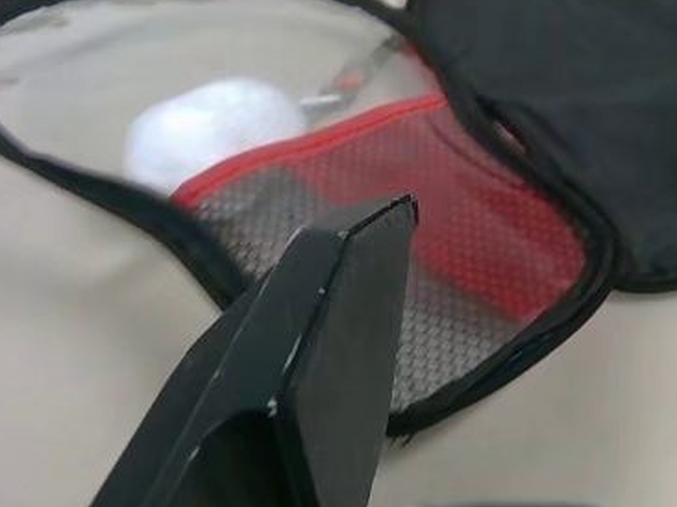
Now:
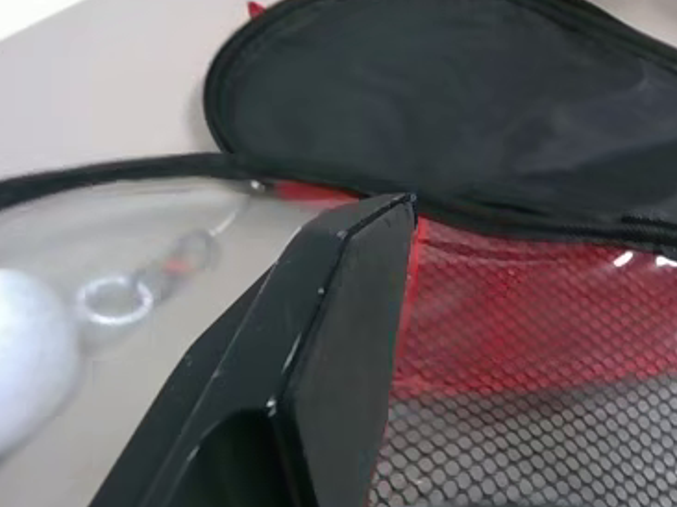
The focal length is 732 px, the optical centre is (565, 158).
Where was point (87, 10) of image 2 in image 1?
out of view
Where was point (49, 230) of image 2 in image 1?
[341, 65]
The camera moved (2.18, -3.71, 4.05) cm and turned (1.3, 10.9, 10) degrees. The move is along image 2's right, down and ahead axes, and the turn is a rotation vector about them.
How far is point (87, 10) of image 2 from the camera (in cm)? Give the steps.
Same point in image 1: out of view, so can't triangulate
Estimated depth ≈ 39.6 cm
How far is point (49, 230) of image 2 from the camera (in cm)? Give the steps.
Same point in image 1: (341, 65)
Lens distortion: too large to triangulate
Estimated depth ≈ 25.8 cm
